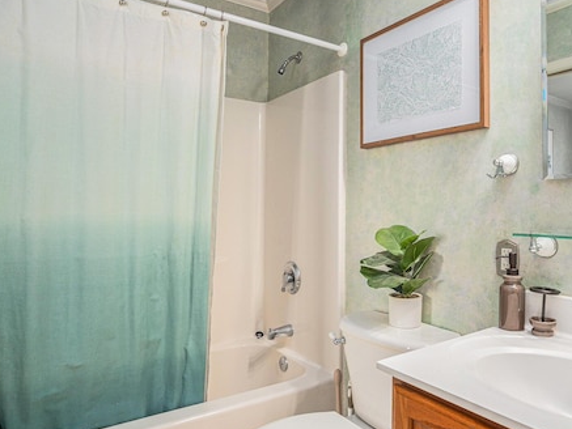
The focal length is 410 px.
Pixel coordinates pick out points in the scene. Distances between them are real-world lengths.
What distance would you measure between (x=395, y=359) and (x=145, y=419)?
1.06 m

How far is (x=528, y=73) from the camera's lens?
1120 millimetres

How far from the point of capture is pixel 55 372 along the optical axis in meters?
1.46

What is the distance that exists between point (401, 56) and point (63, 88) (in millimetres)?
1201

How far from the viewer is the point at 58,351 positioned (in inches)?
57.5

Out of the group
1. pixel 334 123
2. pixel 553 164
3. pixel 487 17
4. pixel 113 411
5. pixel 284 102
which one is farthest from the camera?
pixel 284 102

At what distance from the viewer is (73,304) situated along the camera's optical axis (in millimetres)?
1473

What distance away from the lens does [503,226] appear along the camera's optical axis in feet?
3.85

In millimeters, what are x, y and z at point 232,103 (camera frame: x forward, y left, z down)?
(2508, 309, -661)

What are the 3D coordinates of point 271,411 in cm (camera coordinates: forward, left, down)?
(165, 5, 79)

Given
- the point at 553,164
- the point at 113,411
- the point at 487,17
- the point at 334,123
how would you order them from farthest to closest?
1. the point at 334,123
2. the point at 113,411
3. the point at 487,17
4. the point at 553,164

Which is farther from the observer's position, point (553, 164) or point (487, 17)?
point (487, 17)

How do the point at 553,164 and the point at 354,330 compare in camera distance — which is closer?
the point at 553,164

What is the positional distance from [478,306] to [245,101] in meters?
1.85

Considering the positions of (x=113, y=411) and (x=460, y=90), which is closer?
(x=460, y=90)

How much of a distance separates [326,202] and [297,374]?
0.89 m

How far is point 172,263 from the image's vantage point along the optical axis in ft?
5.27

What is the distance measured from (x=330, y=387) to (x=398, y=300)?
68 centimetres

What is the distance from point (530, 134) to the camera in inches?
43.8

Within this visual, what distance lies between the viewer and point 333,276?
1892 mm

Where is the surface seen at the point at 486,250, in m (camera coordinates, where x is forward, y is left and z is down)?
(1.22, -0.63, 0.11)

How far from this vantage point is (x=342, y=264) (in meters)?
1.87

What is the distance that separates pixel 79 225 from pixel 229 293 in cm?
116
